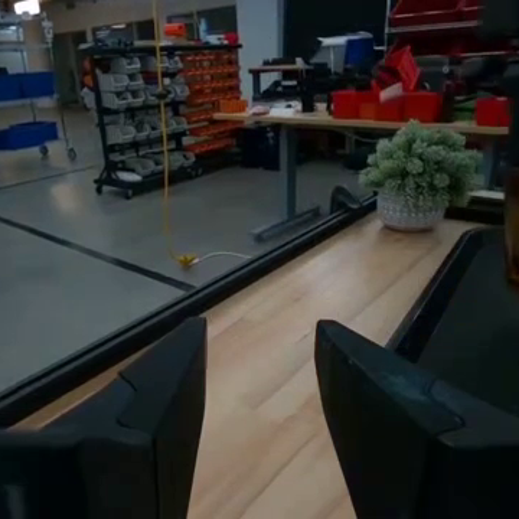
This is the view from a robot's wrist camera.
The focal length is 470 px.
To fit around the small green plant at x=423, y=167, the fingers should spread 0.14 m.
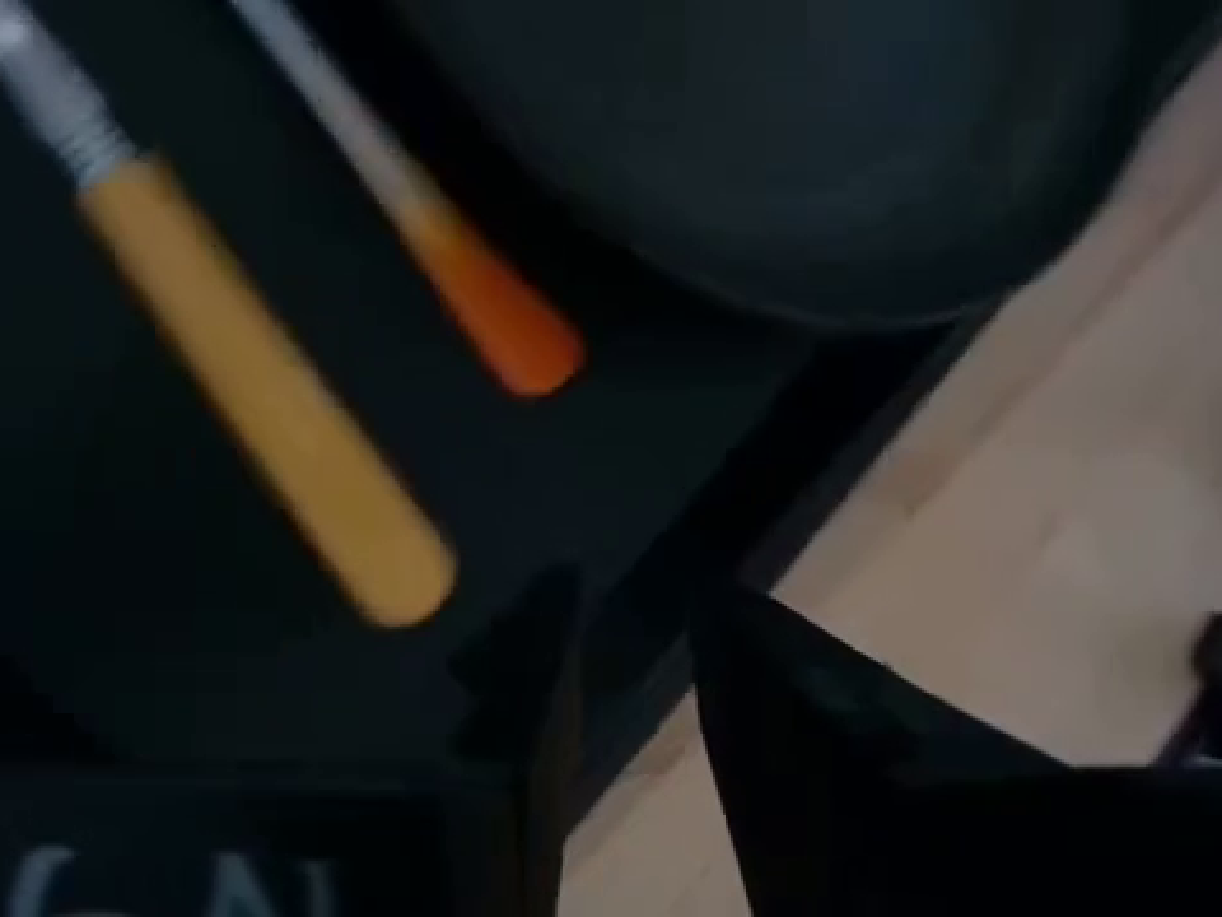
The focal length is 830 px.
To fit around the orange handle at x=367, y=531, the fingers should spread 0.02 m.
